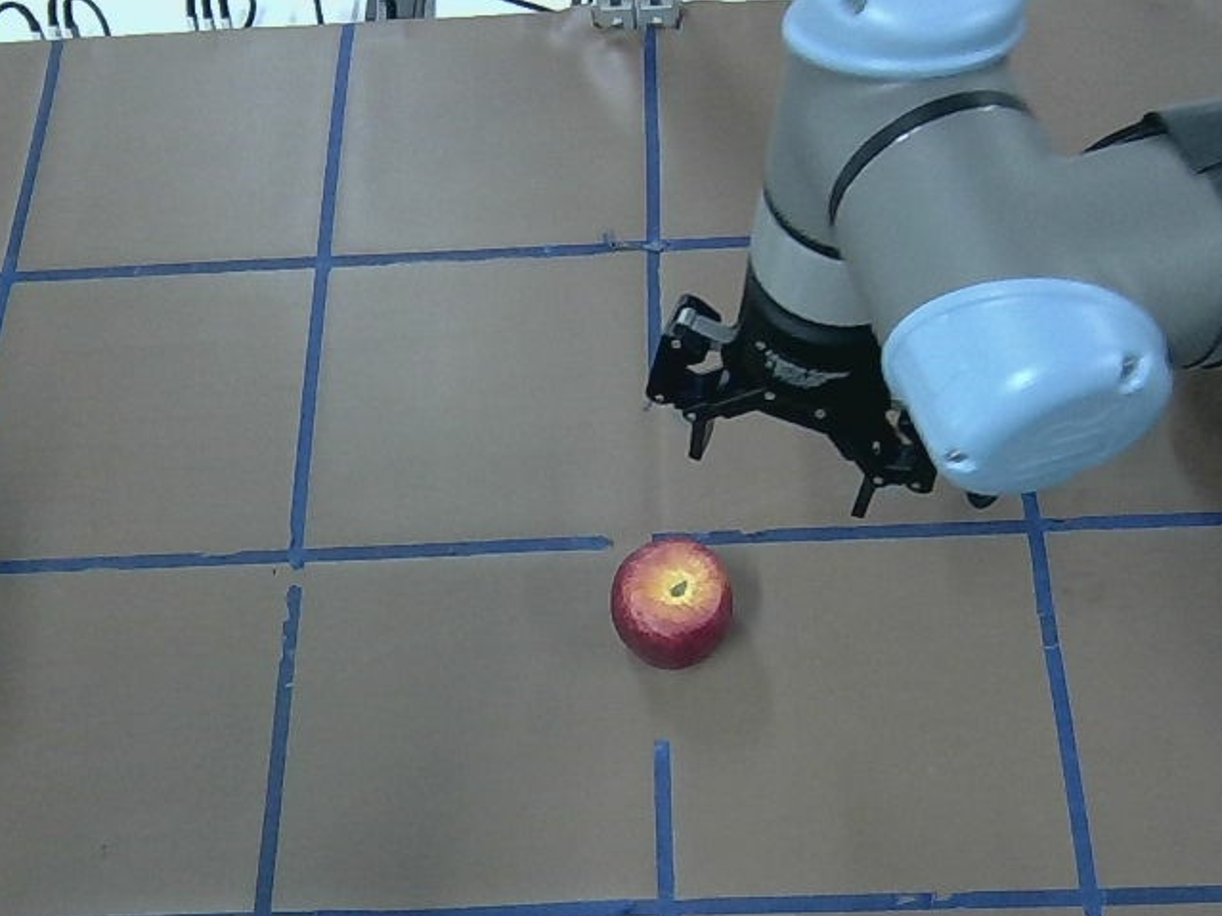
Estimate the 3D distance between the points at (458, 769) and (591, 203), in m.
0.440
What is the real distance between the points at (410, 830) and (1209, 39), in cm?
84.3
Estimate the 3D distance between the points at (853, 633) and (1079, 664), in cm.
14.0
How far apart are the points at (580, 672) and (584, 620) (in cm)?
3.6
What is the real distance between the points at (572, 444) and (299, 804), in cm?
29.8
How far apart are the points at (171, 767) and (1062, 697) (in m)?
0.557
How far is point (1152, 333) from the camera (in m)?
0.404
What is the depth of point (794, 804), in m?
0.805
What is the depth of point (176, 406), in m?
0.949
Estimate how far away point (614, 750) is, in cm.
82.5
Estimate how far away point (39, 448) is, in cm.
94.0
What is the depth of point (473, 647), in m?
0.862
